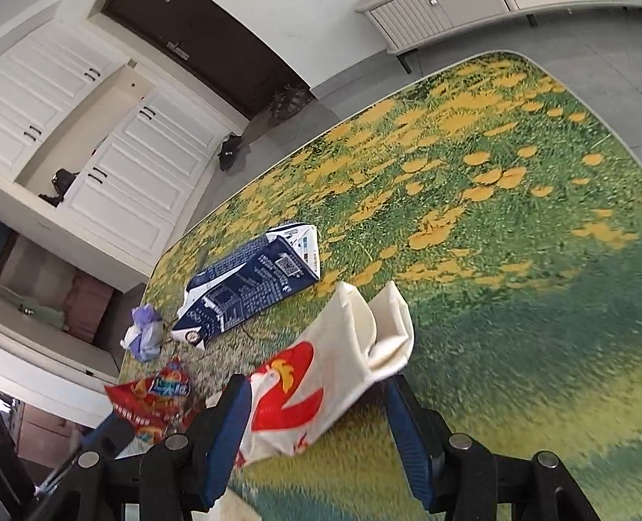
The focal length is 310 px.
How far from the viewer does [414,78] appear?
1225 millimetres

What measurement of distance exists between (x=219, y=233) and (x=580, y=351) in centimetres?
35.4

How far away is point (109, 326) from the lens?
2.660m

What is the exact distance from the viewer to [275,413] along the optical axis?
0.441 ft

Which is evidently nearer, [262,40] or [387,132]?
[387,132]

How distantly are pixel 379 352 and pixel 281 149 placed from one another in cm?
175.2

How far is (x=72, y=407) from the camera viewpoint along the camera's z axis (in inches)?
42.23

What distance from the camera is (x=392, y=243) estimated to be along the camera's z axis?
170 millimetres

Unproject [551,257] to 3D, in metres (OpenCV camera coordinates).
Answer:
(0.097, -0.005, 0.105)

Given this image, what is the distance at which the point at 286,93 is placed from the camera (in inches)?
75.77

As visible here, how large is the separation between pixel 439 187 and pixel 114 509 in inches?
8.01

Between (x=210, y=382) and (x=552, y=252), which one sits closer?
(x=552, y=252)

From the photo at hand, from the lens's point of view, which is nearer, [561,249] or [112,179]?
[561,249]

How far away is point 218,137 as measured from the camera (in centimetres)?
254.1

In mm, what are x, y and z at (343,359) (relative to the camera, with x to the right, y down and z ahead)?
(9, 39, 118)

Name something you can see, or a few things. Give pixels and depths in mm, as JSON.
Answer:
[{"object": "red-and-white bag", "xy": [318, 381], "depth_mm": 129}]

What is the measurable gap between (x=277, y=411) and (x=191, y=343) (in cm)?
13.2

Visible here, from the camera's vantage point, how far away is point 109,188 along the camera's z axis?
1.706 m
